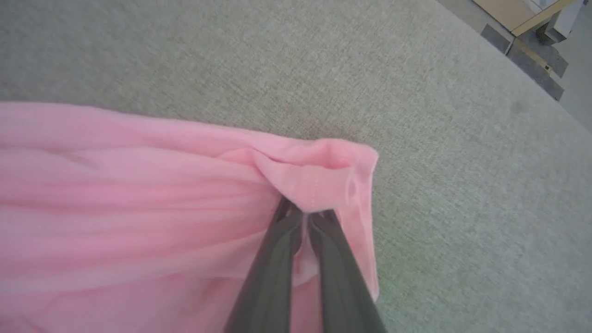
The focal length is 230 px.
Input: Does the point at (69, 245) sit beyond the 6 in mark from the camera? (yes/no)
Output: No
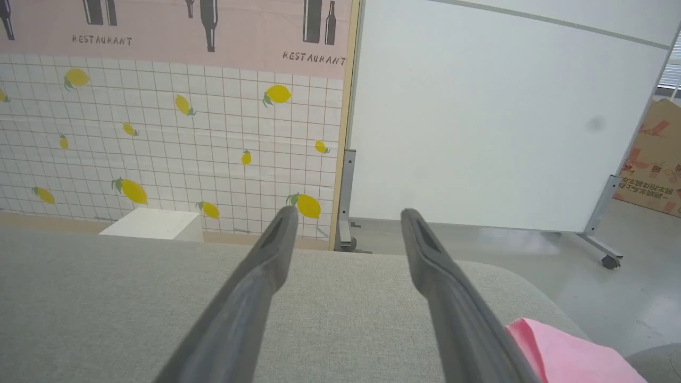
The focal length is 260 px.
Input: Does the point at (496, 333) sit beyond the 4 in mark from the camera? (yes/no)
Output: No
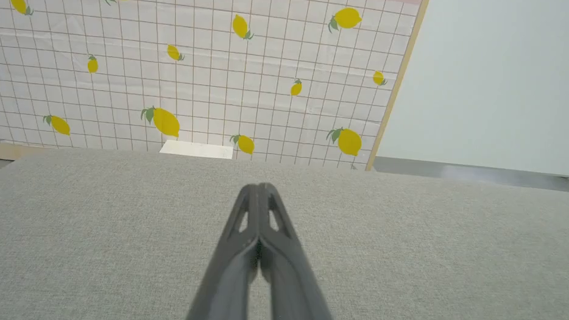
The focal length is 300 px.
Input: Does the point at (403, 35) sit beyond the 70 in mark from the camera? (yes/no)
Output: No
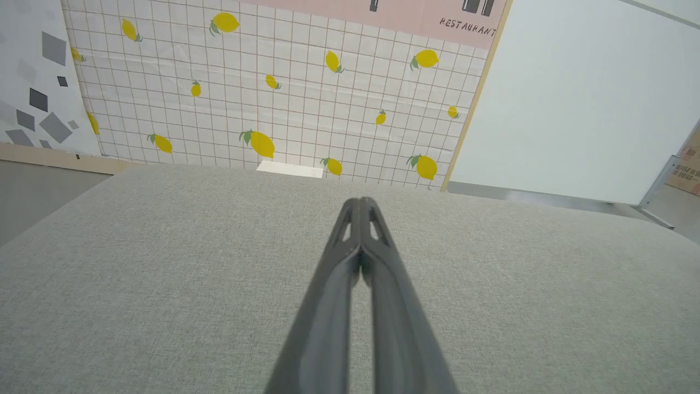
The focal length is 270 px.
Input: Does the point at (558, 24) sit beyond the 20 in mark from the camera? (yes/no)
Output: Yes
